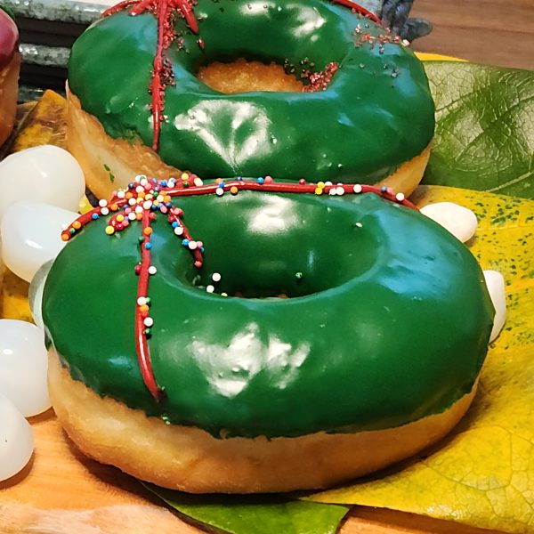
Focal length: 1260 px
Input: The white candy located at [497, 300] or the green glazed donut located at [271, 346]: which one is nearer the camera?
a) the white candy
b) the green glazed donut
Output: b)
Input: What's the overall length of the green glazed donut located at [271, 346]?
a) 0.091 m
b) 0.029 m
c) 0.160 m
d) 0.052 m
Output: a)
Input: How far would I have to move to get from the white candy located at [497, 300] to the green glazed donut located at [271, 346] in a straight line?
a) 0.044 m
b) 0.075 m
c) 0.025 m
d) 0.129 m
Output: b)
